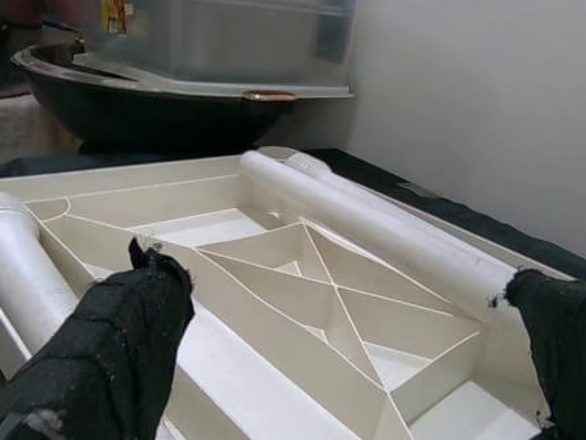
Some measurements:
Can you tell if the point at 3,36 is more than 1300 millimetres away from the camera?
No
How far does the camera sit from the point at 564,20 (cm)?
That's 50.9 centimetres.
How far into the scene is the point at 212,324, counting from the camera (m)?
That's 0.330 metres.
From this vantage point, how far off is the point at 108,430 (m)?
It's roughly 0.072 metres from the lens.
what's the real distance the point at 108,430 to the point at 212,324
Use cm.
26.1 centimetres or so.
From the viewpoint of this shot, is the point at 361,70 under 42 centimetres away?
No
